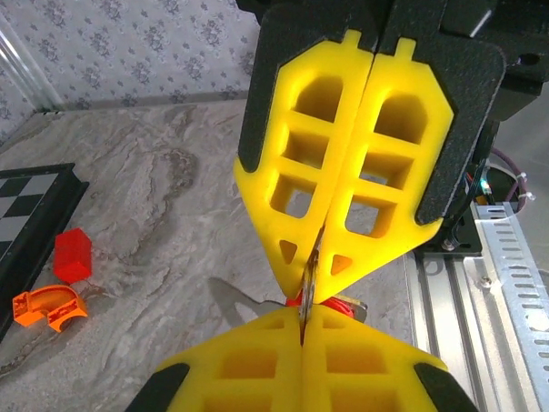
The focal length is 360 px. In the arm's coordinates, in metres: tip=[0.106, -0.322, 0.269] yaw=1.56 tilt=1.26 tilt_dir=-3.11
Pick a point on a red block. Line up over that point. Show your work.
Red block: pixel (71, 244)
Spot straight below the gripper: (300, 328)
Error right in the image ≈ -0.307 m
Error up in the image ≈ 0.223 m
Image right, in the arm's axes = (cos(yaw), sin(yaw)) = (cos(1.56), sin(1.56)) = (0.011, 1.000)
Image up, in the arm's axes = (-sin(yaw), cos(yaw)) = (-1.000, 0.011)
Move = error right × image right + error up × image up = -0.307 × (0.011, 1.000) + 0.223 × (-1.000, 0.011) = (-0.226, -0.305) m
Target = tip + move = (0.106, -0.322) + (-0.226, -0.305) = (-0.120, -0.627) m
Length of the move = √((-0.226)² + (-0.305)²) = 0.380 m
Lined up before the move (within 0.02 m)? 0.380 ≥ 0.02, so no
